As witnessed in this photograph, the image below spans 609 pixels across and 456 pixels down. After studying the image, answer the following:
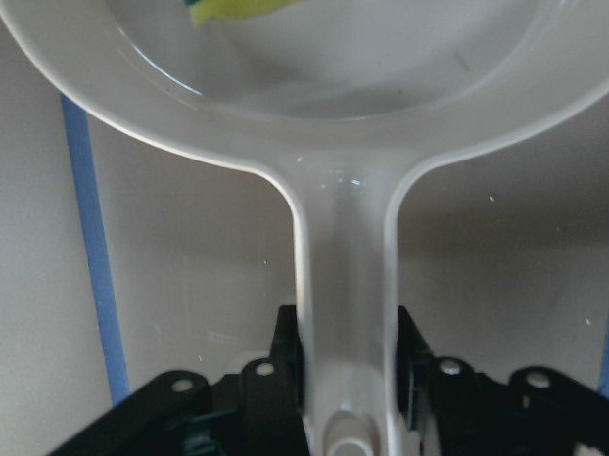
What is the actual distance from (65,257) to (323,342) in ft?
0.44

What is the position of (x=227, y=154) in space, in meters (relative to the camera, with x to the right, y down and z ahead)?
(-0.025, -0.024, 0.148)

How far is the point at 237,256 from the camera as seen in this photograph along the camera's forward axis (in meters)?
0.20

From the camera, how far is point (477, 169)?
0.19 meters

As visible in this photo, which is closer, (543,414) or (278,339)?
(543,414)

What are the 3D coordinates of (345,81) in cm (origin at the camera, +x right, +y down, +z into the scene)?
(1.6, -5.8, 18.2)

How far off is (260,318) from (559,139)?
0.494ft

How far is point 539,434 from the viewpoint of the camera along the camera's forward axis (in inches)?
3.78

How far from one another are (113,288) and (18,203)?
0.06 metres

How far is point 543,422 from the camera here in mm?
96

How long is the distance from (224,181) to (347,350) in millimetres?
93

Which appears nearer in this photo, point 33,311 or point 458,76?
point 458,76

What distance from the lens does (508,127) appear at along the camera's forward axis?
0.14 metres

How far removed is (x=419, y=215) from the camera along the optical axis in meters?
0.20

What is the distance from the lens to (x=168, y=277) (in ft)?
0.68

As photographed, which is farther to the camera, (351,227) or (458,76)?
(458,76)

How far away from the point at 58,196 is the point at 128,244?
3.6 centimetres

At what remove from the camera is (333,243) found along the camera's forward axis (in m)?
0.14

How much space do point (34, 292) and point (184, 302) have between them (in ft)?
0.23

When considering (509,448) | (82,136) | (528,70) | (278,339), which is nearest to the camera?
(509,448)

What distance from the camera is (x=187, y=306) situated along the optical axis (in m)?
0.21

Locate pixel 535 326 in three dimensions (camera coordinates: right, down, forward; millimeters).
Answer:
(106, 45, 209)

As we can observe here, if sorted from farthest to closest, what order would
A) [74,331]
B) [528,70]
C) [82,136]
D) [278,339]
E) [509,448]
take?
[74,331]
[82,136]
[528,70]
[278,339]
[509,448]
